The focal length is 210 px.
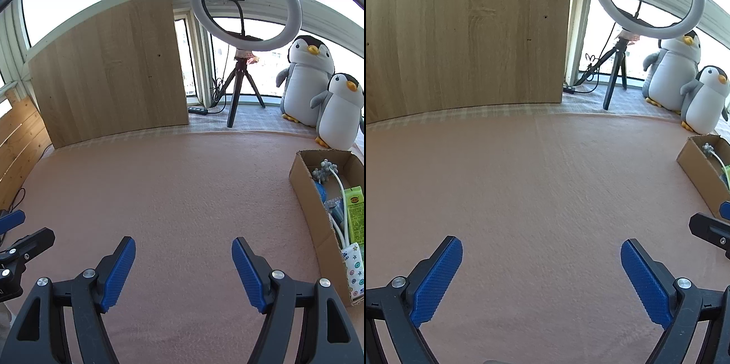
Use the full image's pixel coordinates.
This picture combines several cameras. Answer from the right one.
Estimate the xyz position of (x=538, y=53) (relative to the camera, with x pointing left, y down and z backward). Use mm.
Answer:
(19, -279, -390)

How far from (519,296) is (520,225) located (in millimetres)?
93

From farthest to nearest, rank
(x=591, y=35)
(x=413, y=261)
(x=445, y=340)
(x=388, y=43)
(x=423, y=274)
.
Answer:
(x=591, y=35) → (x=388, y=43) → (x=413, y=261) → (x=445, y=340) → (x=423, y=274)

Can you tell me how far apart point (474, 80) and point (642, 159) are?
1.285 ft

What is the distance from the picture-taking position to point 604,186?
32.5cm

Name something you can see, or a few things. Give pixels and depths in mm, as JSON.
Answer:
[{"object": "box", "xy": [699, 164], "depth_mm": 327}]

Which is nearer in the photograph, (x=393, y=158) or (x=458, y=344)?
(x=458, y=344)

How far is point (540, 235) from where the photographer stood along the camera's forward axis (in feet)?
0.85

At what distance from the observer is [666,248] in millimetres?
261

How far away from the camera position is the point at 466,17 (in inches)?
11.92

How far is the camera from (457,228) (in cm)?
25.1

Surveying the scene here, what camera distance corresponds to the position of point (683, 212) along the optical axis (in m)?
0.30

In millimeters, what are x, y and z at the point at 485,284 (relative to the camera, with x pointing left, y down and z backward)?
(70, 119, -211)

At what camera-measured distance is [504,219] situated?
269 millimetres

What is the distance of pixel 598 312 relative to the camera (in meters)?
0.20

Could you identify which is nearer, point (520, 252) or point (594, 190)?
point (520, 252)

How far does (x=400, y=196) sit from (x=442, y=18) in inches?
14.23

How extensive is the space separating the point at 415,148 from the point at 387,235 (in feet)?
0.60
